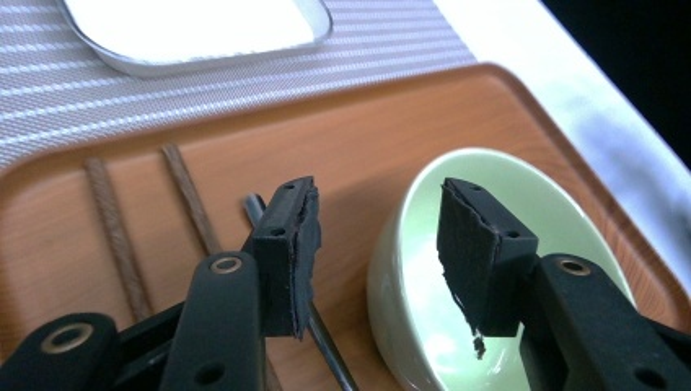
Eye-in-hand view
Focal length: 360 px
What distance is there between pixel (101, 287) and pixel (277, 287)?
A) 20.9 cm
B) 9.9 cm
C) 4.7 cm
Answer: B)
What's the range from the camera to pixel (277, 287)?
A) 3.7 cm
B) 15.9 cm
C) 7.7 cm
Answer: C)
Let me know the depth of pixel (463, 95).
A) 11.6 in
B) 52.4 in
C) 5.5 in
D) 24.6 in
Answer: A)
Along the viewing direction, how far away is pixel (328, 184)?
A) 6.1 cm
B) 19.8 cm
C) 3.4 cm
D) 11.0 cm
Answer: B)
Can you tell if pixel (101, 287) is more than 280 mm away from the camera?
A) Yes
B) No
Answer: B)
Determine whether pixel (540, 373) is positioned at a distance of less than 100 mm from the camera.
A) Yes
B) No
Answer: A)
